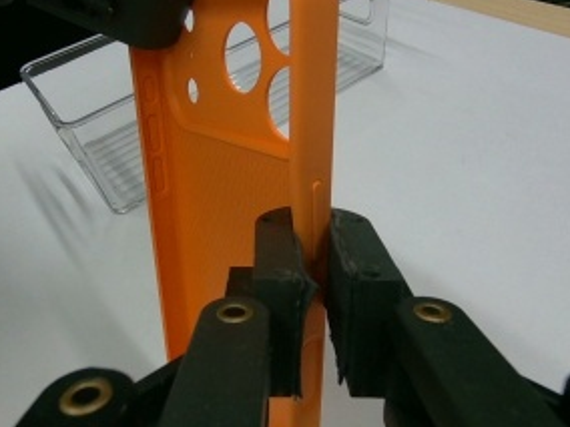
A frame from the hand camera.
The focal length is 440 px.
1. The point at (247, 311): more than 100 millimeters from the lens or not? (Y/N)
N
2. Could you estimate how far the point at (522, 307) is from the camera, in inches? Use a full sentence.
In camera coordinates, the point at (522, 307) has a depth of 8.3 inches.
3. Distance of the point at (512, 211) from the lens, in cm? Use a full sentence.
The camera sees the point at (512, 211) at a depth of 25.1 centimeters.
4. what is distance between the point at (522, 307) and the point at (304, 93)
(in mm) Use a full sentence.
Going straight from the point at (522, 307) to the point at (304, 93) covers 189 millimeters.
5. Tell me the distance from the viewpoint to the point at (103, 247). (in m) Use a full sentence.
The distance between the lens and the point at (103, 247) is 0.266 meters.
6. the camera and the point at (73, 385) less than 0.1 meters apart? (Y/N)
Y
